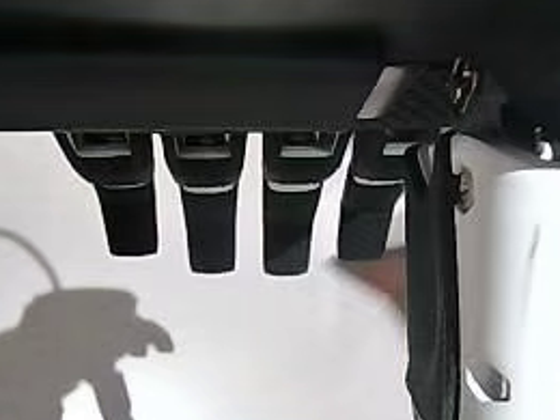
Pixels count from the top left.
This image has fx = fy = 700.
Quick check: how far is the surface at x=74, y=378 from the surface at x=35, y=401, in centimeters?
~3.5 centimeters

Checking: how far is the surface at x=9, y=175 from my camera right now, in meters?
I'd say 0.574 meters.

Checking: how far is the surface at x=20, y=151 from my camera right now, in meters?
Depth: 0.582 meters.

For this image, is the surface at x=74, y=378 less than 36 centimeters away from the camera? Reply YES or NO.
NO

